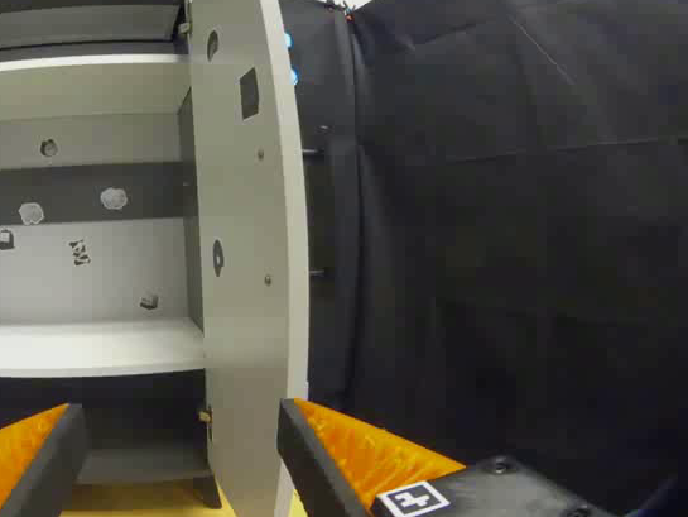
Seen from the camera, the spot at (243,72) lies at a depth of 29 cm.
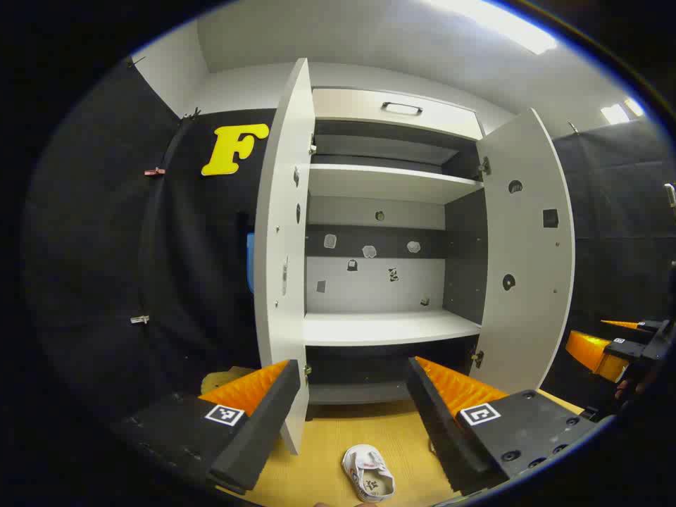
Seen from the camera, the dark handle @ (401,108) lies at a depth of 51 cm.
